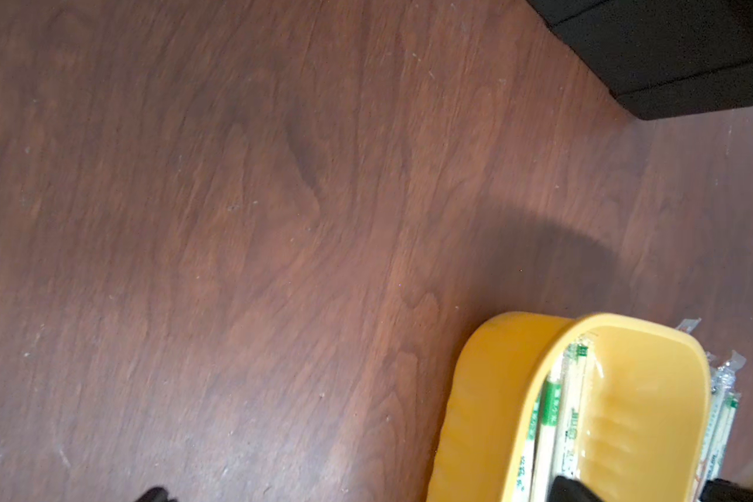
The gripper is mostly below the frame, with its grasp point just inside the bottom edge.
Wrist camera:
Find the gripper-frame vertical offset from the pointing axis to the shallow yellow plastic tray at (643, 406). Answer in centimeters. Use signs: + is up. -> -12.0
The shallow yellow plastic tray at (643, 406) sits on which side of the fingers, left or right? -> right
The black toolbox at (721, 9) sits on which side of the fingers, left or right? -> right
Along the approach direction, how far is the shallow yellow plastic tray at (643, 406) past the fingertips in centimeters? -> 14.4
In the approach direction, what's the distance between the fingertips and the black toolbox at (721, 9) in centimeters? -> 14.4
